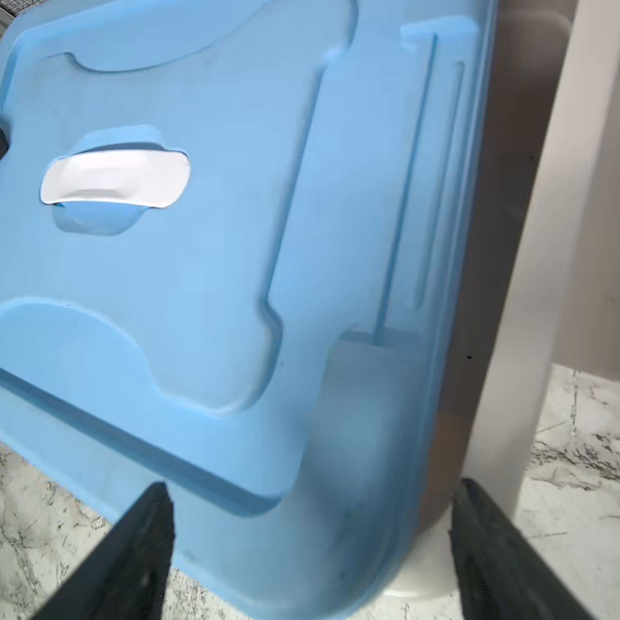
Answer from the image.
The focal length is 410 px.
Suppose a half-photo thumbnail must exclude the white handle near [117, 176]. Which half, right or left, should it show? right
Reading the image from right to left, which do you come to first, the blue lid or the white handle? the blue lid
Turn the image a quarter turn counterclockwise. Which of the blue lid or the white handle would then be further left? the white handle
